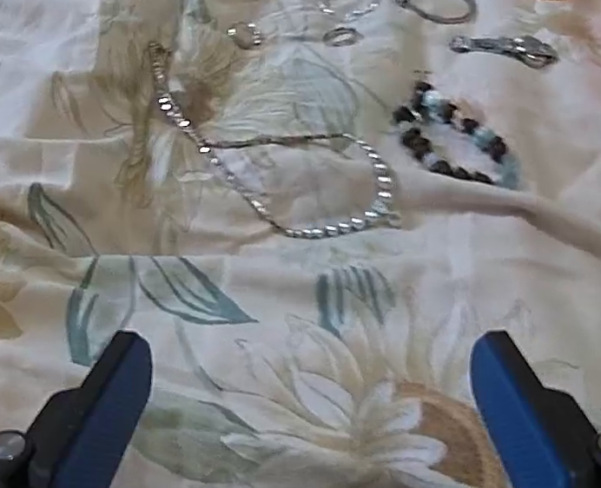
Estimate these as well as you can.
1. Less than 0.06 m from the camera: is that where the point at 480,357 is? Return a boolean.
false
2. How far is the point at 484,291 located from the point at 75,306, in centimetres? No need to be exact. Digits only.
16
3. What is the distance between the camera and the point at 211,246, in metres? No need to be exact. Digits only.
0.23
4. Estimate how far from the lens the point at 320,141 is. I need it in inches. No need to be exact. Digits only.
10
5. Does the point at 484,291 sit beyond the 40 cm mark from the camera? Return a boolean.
false
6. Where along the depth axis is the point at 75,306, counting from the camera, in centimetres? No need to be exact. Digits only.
19
